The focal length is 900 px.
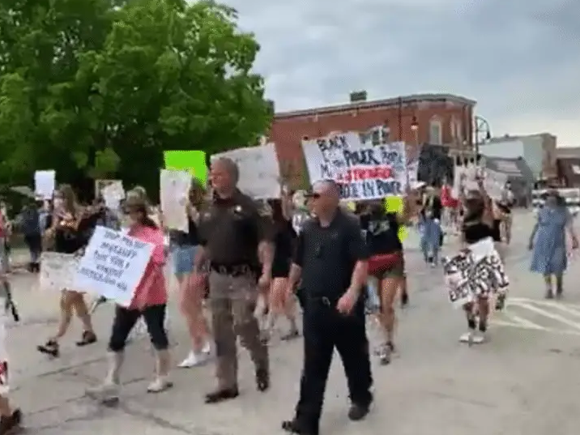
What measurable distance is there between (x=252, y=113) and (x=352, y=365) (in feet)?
91.3

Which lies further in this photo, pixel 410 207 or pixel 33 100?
pixel 33 100

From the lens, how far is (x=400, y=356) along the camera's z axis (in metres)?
8.73

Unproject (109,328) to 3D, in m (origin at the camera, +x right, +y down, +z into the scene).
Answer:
(-2.16, 1.33, 10.83)

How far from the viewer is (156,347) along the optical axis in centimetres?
733

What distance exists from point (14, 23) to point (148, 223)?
26387 mm

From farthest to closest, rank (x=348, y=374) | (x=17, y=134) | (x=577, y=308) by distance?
(x=17, y=134)
(x=577, y=308)
(x=348, y=374)

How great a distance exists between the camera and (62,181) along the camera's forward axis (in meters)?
32.3

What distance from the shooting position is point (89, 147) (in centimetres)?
3111

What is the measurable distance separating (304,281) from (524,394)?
2.21 meters

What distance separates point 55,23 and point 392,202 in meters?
24.9

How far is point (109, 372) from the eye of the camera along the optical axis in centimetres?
708

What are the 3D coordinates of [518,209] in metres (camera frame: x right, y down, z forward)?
(17.90, -0.63, 70.64)

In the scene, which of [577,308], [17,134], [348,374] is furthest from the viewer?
[17,134]

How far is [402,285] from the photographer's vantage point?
1208 centimetres

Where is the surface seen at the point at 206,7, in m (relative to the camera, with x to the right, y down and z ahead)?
(-3.32, -8.32, 35.81)

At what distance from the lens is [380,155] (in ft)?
30.3

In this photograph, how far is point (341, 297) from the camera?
5.96 metres

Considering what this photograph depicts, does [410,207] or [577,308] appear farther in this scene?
[577,308]

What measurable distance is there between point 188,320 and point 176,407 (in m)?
1.80

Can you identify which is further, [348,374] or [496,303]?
[496,303]

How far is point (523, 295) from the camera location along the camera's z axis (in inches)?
530

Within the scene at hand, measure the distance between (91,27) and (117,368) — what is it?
2763cm
